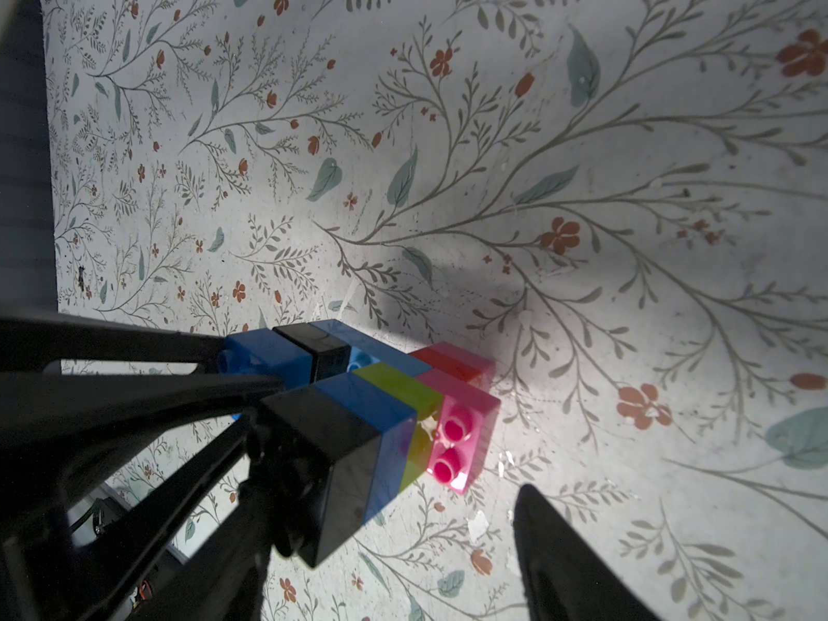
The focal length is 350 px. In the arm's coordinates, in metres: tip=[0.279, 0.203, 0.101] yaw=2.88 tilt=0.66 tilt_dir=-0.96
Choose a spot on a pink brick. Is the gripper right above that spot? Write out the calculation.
Pink brick: pixel (461, 429)
Going straight down, the gripper lands at: (451, 451)
Gap right in the image ≈ 0.003 m
Gap up in the image ≈ 0.008 m
Image right, in the arm's axes = (cos(yaw), sin(yaw)) = (cos(2.88), sin(2.88)) = (-0.966, 0.259)
Image up, in the arm's axes = (-sin(yaw), cos(yaw)) = (-0.259, -0.966)
Move = gap right × image right + gap up × image up = 0.003 × (-0.966, 0.259) + 0.008 × (-0.259, -0.966) = (-0.005, -0.007) m
Target = tip + move = (0.279, 0.203) + (-0.005, -0.007) = (0.274, 0.196) m
Distance to move = √((-0.005)² + (-0.007)²) = 0.009 m
Lined up (within 0.02 m)? 0.009 < 0.02, so yes
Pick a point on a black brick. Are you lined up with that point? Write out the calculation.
Black brick: pixel (322, 429)
Going straight down, the gripper lands at: (451, 451)
Gap right in the image ≈ -0.015 m
Gap up in the image ≈ 0.022 m
Image right, in the arm's axes = (cos(yaw), sin(yaw)) = (cos(2.88), sin(2.88)) = (-0.966, 0.259)
Image up, in the arm's axes = (-sin(yaw), cos(yaw)) = (-0.259, -0.966)
Move = gap right × image right + gap up × image up = -0.015 × (-0.966, 0.259) + 0.022 × (-0.259, -0.966) = (0.009, -0.025) m
Target = tip + move = (0.279, 0.203) + (0.009, -0.025) = (0.288, 0.178) m
Distance to move = √(0.009² + (-0.025)²) = 0.027 m
Lined up (within 0.02 m)? 0.027 ≥ 0.02, so no
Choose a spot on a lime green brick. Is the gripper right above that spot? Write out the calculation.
Lime green brick: pixel (402, 387)
Going straight down, the gripper lands at: (451, 451)
Gap right in the image ≈ -0.015 m
Gap up in the image ≈ 0.022 m
Image right, in the arm's axes = (cos(yaw), sin(yaw)) = (cos(2.88), sin(2.88)) = (-0.966, 0.259)
Image up, in the arm's axes = (-sin(yaw), cos(yaw)) = (-0.259, -0.966)
Move = gap right × image right + gap up × image up = -0.015 × (-0.966, 0.259) + 0.022 × (-0.259, -0.966) = (0.009, -0.025) m
Target = tip + move = (0.279, 0.203) + (0.009, -0.025) = (0.288, 0.178) m
Distance to move = √(0.009² + (-0.025)²) = 0.027 m
Lined up (within 0.02 m)? 0.027 ≥ 0.02, so no
